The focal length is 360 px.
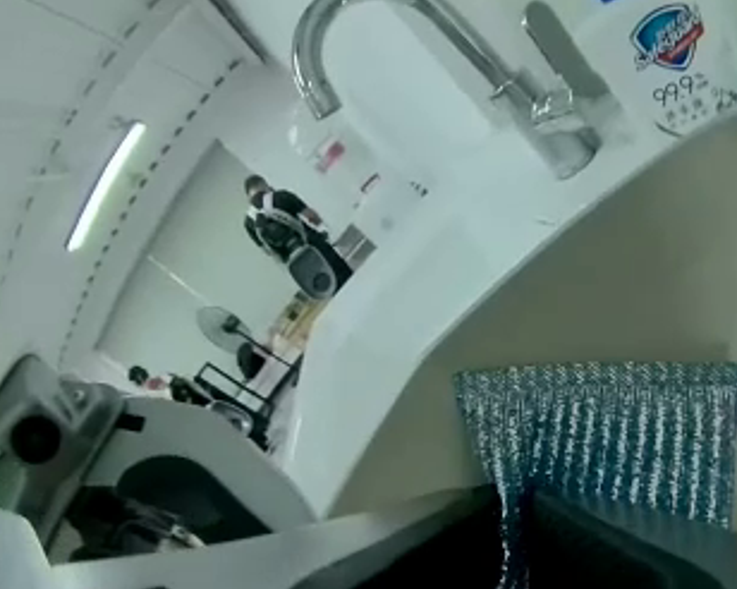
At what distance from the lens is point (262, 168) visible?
4124mm

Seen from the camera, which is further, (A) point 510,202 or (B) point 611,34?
(A) point 510,202

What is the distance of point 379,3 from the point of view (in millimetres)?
488

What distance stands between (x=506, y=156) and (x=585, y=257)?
1.493 ft

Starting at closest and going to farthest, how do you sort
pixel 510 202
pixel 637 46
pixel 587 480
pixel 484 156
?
pixel 587 480
pixel 637 46
pixel 510 202
pixel 484 156

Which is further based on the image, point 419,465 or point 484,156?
point 484,156

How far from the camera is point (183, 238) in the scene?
4415 millimetres

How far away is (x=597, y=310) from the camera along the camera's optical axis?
0.090 metres

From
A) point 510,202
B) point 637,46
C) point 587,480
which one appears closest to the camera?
point 587,480

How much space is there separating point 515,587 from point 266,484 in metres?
0.092

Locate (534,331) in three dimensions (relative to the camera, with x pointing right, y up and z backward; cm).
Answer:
(4.8, -1.1, -9.9)

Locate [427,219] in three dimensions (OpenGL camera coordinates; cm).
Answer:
(10.6, 14.4, -68.8)

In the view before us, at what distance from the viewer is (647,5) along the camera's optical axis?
103 millimetres

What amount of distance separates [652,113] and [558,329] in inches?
5.36

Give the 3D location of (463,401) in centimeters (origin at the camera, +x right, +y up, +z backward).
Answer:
(2.9, -3.5, -11.4)

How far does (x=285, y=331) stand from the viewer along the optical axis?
4.434m

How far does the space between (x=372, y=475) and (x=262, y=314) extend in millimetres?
4702

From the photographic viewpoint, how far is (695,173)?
71 mm

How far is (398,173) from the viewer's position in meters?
1.670

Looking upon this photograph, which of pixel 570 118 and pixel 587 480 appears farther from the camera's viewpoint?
pixel 570 118

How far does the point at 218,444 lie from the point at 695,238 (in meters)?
0.175

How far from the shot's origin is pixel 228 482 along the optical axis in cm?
12.7

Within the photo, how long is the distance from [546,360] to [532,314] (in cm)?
1.8
